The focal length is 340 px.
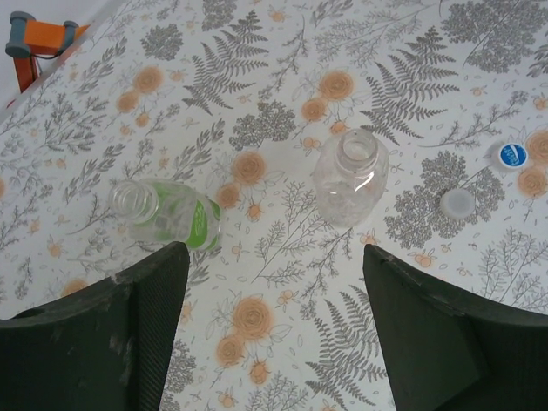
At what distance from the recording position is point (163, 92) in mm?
453

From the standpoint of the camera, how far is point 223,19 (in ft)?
1.519

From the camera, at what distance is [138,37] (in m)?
0.479

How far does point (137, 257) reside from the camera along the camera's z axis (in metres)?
0.410

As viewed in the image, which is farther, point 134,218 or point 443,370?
point 134,218

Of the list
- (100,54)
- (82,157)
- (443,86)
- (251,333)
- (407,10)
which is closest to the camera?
(251,333)

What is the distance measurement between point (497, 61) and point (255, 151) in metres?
0.298

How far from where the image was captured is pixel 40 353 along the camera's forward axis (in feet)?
0.193

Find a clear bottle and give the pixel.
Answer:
(348, 175)

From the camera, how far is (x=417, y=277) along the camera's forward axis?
0.101 meters

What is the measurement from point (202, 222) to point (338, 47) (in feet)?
0.920

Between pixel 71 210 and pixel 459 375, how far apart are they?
0.478 metres

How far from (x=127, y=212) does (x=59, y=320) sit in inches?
7.84

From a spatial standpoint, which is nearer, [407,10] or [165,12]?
[407,10]

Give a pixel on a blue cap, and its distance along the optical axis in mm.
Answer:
(511, 156), 354 mm

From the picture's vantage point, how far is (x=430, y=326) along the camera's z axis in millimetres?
81

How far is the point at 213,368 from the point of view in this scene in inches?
14.57

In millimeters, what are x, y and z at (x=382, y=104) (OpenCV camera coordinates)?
(129, -119, 403)

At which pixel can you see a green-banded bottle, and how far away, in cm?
(165, 212), 28.2 cm

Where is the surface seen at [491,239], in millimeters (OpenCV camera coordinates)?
(227, 35, 355)
